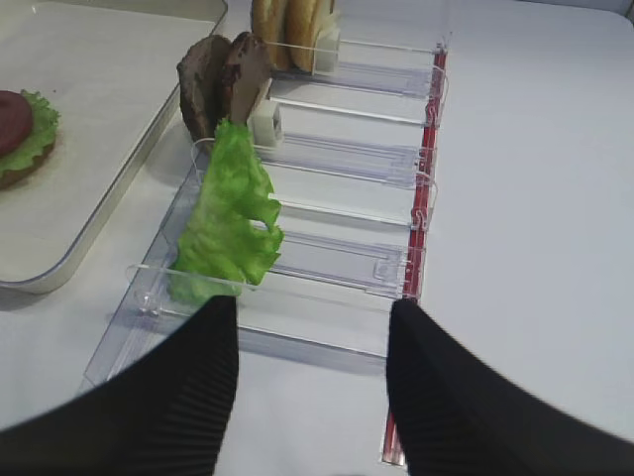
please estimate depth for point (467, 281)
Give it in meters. 0.332 m
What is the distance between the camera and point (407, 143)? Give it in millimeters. 415 mm
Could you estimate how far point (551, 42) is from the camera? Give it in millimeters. 505 mm
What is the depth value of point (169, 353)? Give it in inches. 3.4 in
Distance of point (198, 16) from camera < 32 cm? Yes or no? no
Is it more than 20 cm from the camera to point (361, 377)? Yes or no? yes
